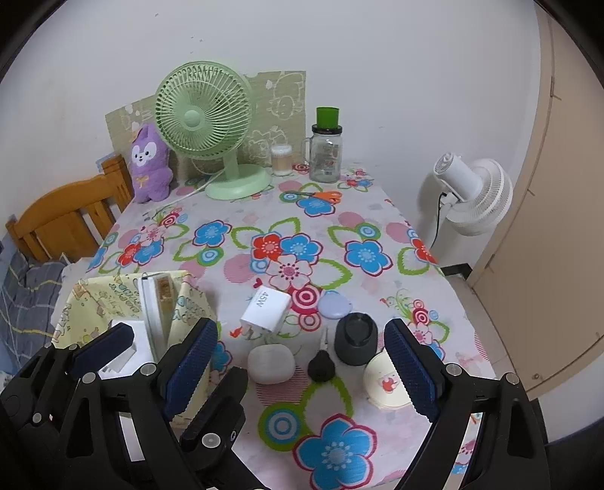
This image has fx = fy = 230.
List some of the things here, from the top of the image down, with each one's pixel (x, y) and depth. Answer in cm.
green desk fan: [204, 110]; 32.4 cm
glass jar: [322, 152]; 50.3 cm
purple plush toy: [151, 175]; 48.6 cm
white fan: [480, 196]; 53.7 cm
orange scissors: [333, 197]; 50.1 cm
light purple oval object: [333, 305]; 29.8 cm
white power adapter: [266, 312]; 27.3 cm

